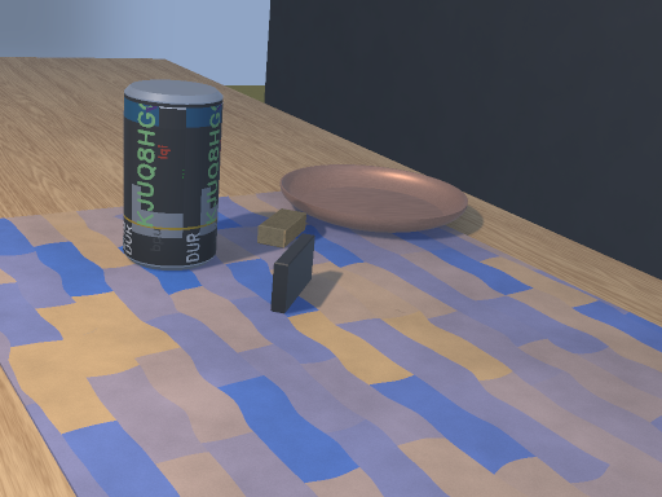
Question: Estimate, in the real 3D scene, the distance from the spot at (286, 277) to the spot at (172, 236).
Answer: 9.6 centimetres.

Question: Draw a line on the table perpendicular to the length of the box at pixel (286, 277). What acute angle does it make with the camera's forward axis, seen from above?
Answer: 76°.

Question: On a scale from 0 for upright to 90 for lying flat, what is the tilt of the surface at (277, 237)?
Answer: 0°.

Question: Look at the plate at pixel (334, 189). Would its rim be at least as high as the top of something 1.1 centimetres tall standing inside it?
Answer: Yes.

